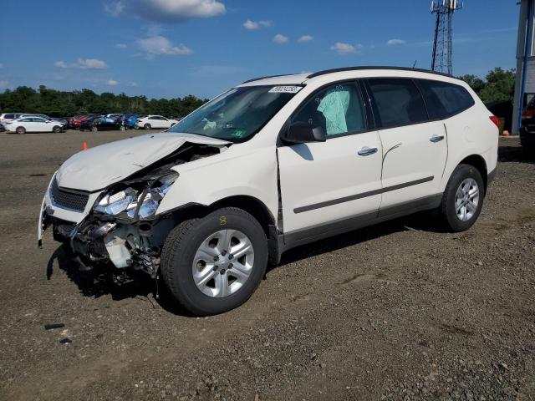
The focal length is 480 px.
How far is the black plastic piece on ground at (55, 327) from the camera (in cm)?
367.2
